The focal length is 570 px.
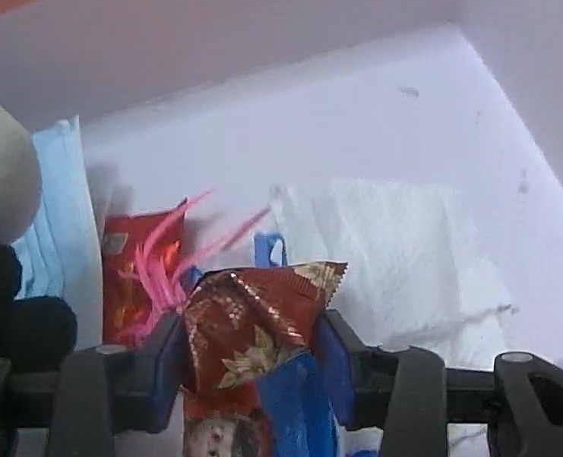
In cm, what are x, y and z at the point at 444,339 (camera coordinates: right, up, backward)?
(6.7, -4.6, -22.1)

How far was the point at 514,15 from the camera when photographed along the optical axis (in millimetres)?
247

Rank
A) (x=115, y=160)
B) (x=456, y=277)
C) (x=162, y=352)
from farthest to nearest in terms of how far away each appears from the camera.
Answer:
(x=115, y=160)
(x=456, y=277)
(x=162, y=352)

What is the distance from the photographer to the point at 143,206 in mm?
292

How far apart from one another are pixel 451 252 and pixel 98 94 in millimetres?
212

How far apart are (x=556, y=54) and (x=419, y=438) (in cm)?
20.8

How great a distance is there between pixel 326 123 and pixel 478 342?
0.461 ft

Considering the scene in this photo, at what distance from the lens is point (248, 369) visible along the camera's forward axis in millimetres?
143

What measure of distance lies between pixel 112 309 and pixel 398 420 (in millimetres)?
178

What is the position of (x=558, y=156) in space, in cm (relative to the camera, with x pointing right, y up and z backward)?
(13.5, 3.3, -24.9)

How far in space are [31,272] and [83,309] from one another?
3.8 cm

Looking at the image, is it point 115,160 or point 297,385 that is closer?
point 297,385

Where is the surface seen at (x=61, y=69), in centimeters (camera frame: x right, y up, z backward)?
(-12.1, 8.7, -28.7)

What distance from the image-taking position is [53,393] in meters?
0.09

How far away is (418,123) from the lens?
0.949 ft

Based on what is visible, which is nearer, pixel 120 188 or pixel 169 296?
pixel 169 296

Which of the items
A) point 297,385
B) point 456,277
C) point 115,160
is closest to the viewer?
point 297,385

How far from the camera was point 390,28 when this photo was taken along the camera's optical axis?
312 millimetres

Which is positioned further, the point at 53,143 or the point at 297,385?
the point at 53,143

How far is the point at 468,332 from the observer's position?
0.23 m

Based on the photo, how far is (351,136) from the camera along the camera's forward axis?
293mm

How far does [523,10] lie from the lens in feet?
0.78

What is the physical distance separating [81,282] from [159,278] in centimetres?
3.5
